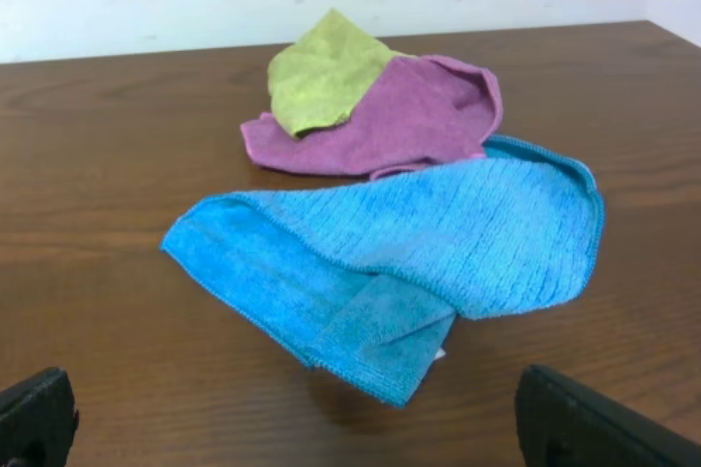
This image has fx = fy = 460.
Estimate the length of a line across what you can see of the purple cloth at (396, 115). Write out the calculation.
Real span ~ 21.4 cm
Edges: (246, 144), (499, 96)
Apparent span = sqrt((499 - 246)**2 + (144 - 96)**2) = 258 px
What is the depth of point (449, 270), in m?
0.265
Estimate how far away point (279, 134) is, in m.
0.381
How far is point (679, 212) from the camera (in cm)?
33.2
